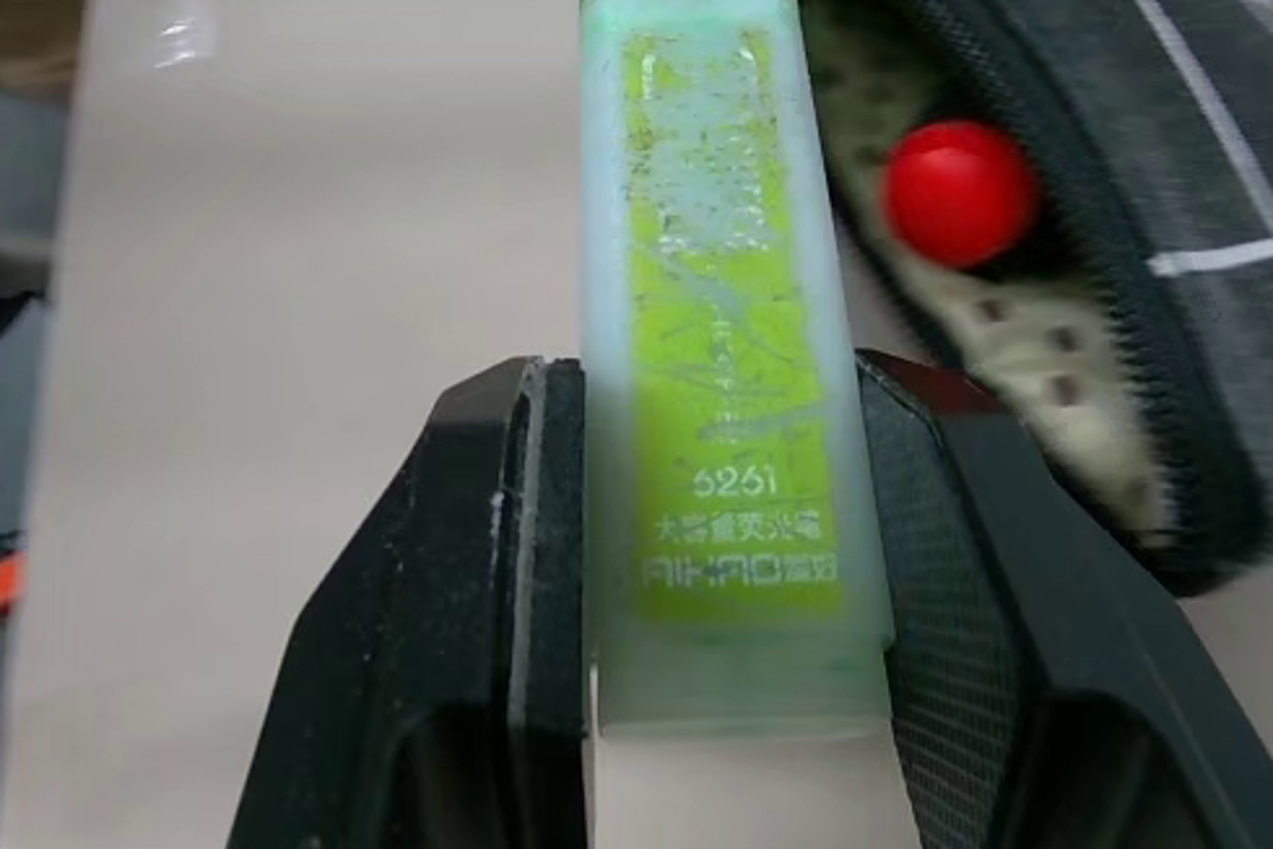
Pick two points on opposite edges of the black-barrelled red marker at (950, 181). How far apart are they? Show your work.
True size ≈ 2.3 cm
Endpoints: (915, 128), (1000, 255)
Size in pixels = √((1000 − 915)² + (255 − 128)²) = 153 px
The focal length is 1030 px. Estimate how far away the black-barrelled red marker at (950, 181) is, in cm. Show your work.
Depth = focal length × true size / size in pixels = 1030 × 2.3 / 153 = 15.5 cm
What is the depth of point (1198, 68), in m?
0.15
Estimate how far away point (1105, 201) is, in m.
0.13
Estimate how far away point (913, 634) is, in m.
0.07
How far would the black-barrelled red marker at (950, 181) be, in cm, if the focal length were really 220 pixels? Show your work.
Depth = focal length × true size / size in pixels = 220 × 2.3 / 153 = 3.3 cm
